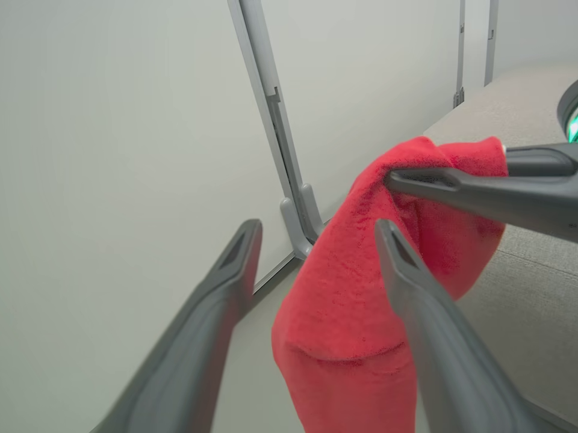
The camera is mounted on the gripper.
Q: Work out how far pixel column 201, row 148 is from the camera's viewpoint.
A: 22.8 in
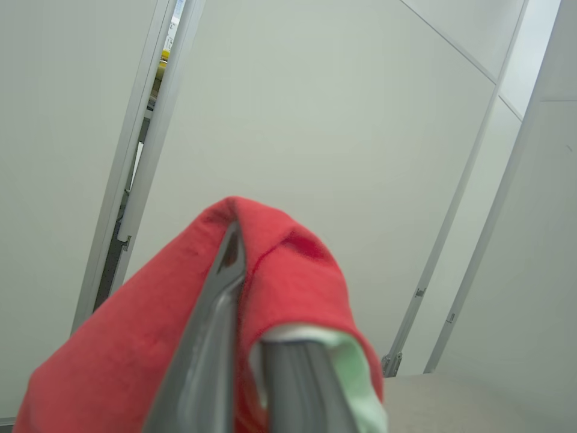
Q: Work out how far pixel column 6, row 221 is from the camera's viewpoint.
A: 16.9 in
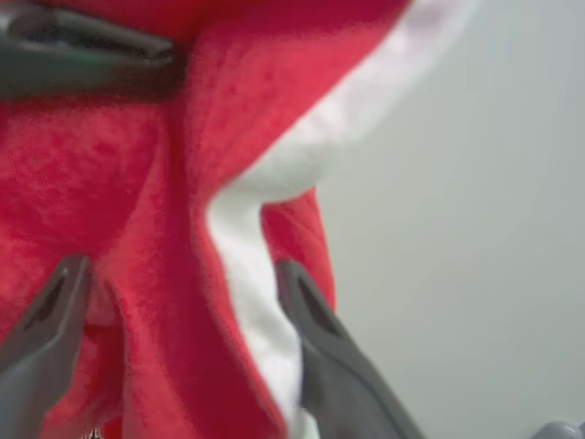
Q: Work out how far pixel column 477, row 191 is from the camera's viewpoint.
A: 22.0 in
